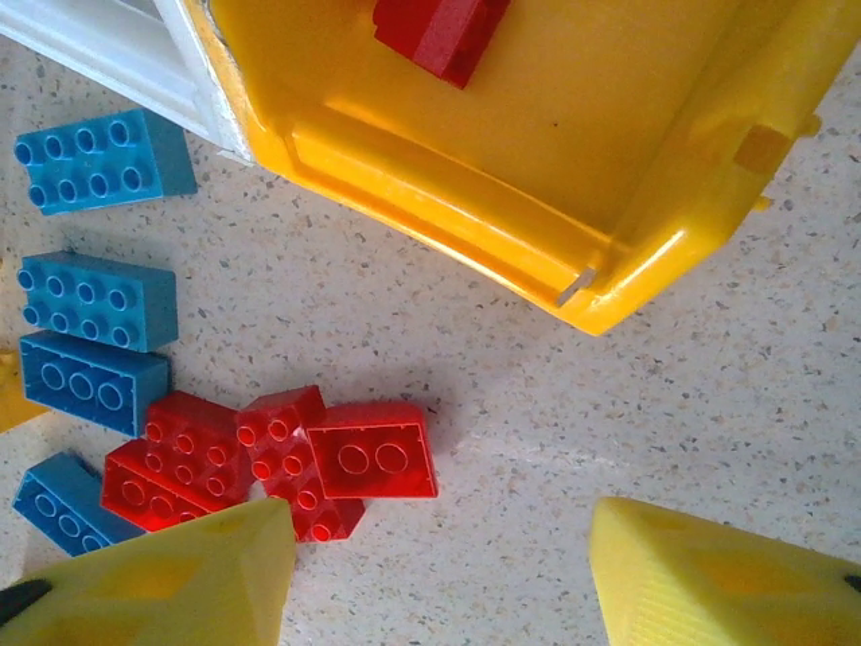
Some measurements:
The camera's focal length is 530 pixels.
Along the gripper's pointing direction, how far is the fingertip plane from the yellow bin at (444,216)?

3.1 inches or so.

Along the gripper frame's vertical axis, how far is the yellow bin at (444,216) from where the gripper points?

Go 1.4 inches up.

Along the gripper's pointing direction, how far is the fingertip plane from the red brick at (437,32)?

3.8 inches or so.

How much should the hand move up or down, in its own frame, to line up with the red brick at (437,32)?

Move the gripper 3.2 inches up.

